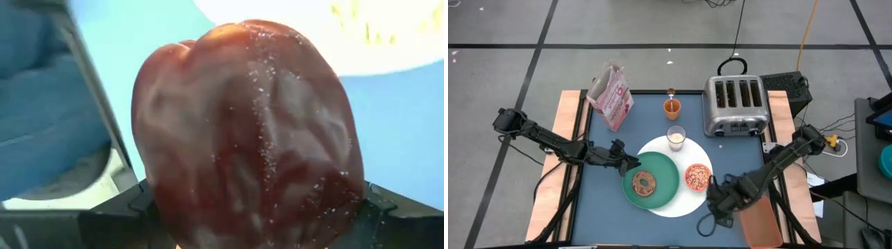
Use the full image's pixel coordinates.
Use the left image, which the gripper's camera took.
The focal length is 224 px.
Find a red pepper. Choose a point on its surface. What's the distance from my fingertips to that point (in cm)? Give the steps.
Where the fingertips would meet: pixel (245, 163), depth ≈ 10.9 cm
Red pepper: pixel (250, 138), depth ≈ 6.1 cm
Forward = object depth − fingertip depth = 6.1 − 10.9 = -4.8 cm
Right of the fingertips ≈ -0.3 cm
Down from the fingertips ≈ -1.5 cm
Distance = √(forward² + right² + down²) = √((-4.8)² + (-0.3)² + (-1.5)²) = 5.0 cm
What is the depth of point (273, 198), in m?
0.062
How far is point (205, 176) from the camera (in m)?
0.063
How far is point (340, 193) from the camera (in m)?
0.065
